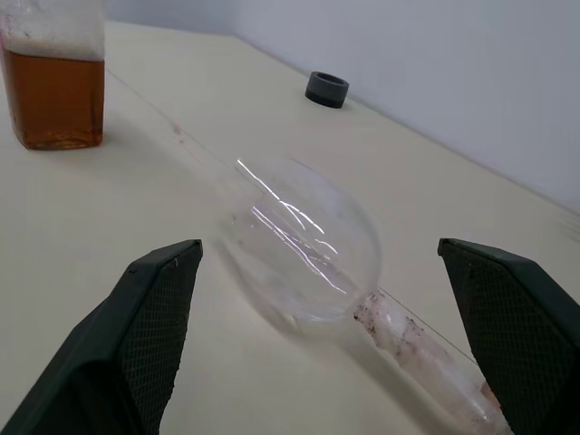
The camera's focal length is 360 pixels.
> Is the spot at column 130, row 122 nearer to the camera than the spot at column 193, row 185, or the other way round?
spot at column 193, row 185
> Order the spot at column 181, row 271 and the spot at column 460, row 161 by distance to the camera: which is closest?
spot at column 181, row 271
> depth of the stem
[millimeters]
181
